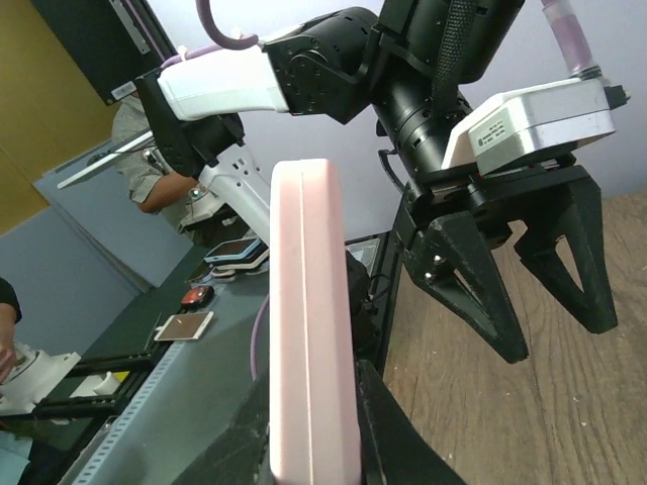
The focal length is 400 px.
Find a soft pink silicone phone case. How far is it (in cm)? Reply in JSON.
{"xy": [315, 445], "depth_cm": 5.4}
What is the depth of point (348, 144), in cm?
75.1
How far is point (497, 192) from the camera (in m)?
0.204
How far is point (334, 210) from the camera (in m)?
0.071
